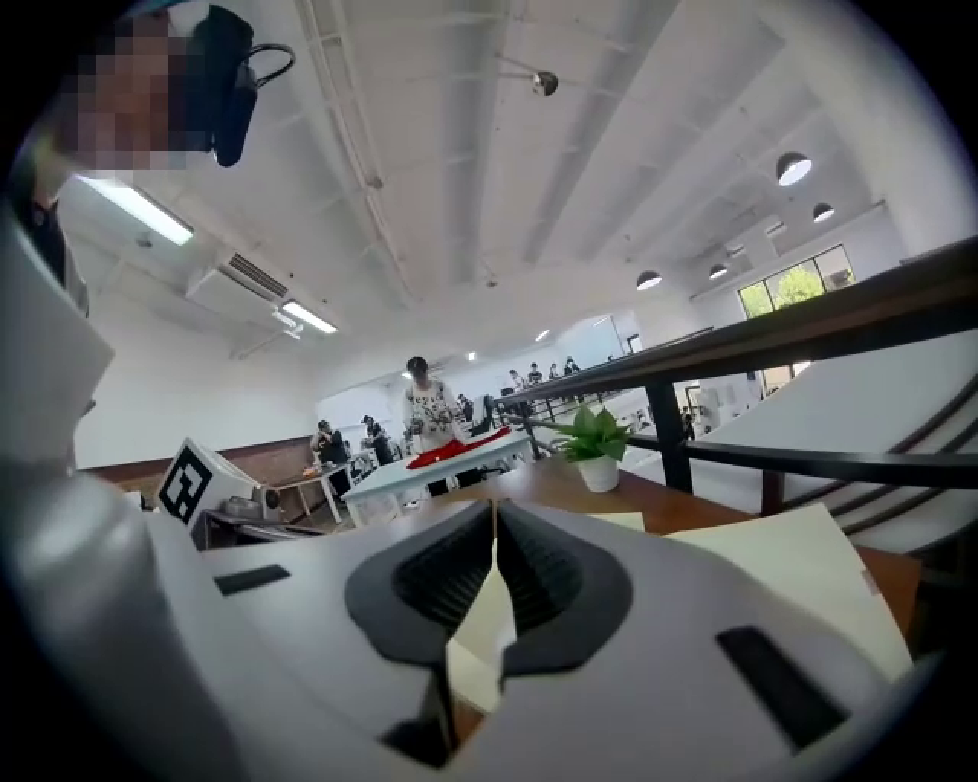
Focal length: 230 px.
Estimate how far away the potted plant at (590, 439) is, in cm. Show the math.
Real size ≈ 15.6 cm
Edges: (574, 420), (617, 470)
Size in pixels = sqrt((617 - 574)^2 + (470 - 420)^2) = 66 px
Depth = focal length * real size / size in pixels = 230 * 15.6 / 66 = 54.4 cm
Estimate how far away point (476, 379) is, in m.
4.448
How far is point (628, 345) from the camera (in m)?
4.883
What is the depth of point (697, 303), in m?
4.360
